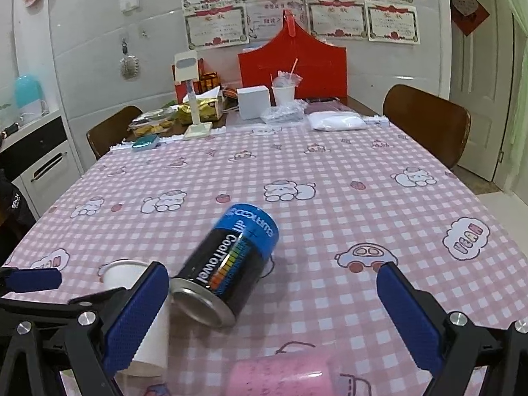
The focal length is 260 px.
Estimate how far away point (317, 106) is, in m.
0.829
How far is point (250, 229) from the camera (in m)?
0.239
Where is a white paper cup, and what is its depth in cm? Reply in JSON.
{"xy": [149, 363], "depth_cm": 14.2}
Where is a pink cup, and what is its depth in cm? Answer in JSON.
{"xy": [288, 395], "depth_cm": 11.2}
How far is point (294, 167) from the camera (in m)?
0.469
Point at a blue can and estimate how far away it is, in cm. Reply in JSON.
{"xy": [212, 288], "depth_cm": 18.3}
